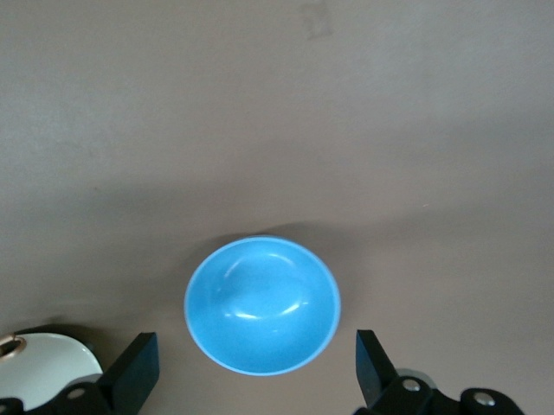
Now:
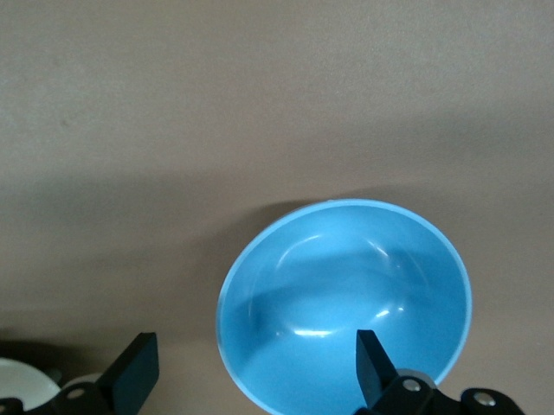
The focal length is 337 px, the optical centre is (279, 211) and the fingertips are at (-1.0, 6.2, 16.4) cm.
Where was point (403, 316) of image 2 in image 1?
[307, 307]
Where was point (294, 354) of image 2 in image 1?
[239, 330]
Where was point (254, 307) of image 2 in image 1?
[211, 296]
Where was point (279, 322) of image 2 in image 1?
[227, 308]
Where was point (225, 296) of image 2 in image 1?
[191, 288]
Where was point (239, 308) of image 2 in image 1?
[200, 296]
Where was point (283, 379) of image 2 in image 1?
[232, 346]
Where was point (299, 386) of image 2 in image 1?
[239, 350]
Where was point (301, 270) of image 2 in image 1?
[243, 274]
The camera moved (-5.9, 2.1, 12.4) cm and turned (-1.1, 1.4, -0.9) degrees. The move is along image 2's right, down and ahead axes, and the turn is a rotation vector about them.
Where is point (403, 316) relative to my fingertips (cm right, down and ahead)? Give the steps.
In image 1: (307, 307)
Lens distortion: small
Without the rotation = (307, 307) rotated by (1.1, -1.4, 0.9) degrees = (297, 300)
Disparity in x = 297 - 403 = -106 px
Pixels from centre = 297 - 279 = 18 px
Depth = (focal length · move right - pixels from centre · move ahead) / disparity = (337 · (-5.9) - 18 · 12.4) / (-106) = (-1988.3 - 223.2) / (-106) = -2211.5 / (-106) = 20.9 cm
Right of the camera = (x - centre x) · depth / focal length = (403 - 279) · 20.9 / 337 = 7.7 cm
Down from the camera = (y - centre y) · depth / focal length = (316 - 211) · 20.9 / 337 = 6.5 cm
From the fingertips = (right, down, depth) - fingertips = (7.7, 6.5, 20.9) - (-1.0, 6.2, 16.4) = (8.7, 0.3, 4.5) cm
Is that point where the fingertips would close? no
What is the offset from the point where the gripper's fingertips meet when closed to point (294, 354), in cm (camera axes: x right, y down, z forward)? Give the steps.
In image 1: (239, 330)
Lens distortion: small
Without the rotation = (239, 330) rotated by (1.1, -1.4, 0.9) degrees = (229, 322)
Disparity in x = 229 - 294 = -65 px
Pixels from centre = 229 - 279 = -50 px
Depth = (focal length · move right - pixels from centre · move ahead) / disparity = (337 · (-5.9) - (-50) · 12.4) / (-65) = (-1988.3 - (-620)) / (-65) = -1368.3 / (-65) = 21.1 cm
Right of the camera = (x - centre x) · depth / focal length = (294 - 279) · 21.1 / 337 = 0.9 cm
Down from the camera = (y - centre y) · depth / focal length = (354 - 211) · 21.1 / 337 = 9.0 cm
From the fingertips = (right, down, depth) - fingertips = (0.9, 9.0, 21.1) - (-1.0, 6.2, 16.4) = (1.9, 2.8, 4.7) cm
Is that point where the fingertips would close? no
